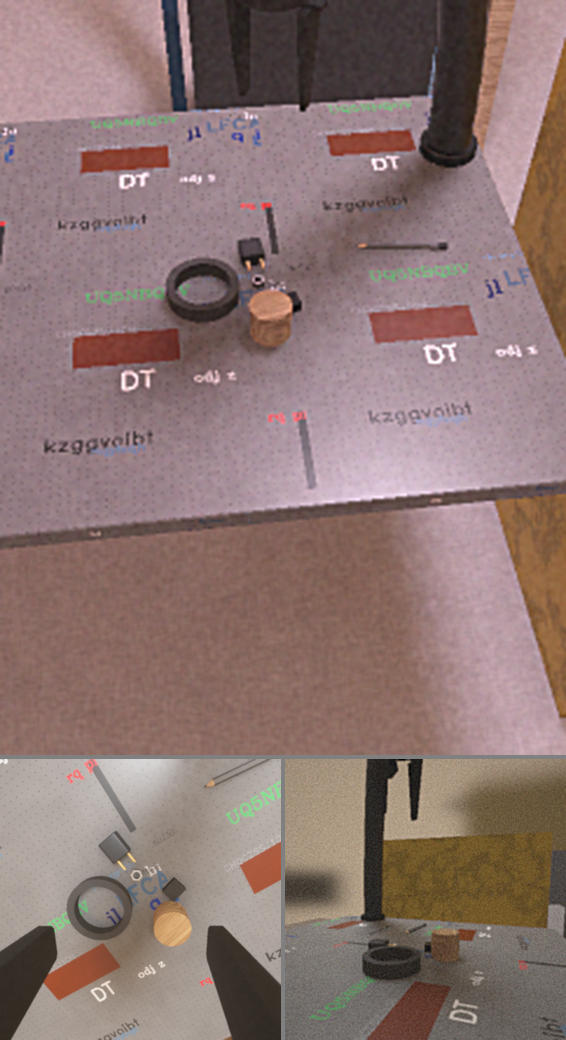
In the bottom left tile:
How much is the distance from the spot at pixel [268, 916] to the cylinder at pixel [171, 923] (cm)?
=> 16.9 centimetres
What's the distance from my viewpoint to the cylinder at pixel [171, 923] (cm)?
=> 36.2 centimetres
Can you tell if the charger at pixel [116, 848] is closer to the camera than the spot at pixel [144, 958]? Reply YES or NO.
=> YES
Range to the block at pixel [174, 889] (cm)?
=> 38.2 centimetres
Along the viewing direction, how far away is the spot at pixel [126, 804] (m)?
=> 0.363 metres
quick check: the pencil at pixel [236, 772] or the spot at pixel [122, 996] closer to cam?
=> The pencil at pixel [236, 772]
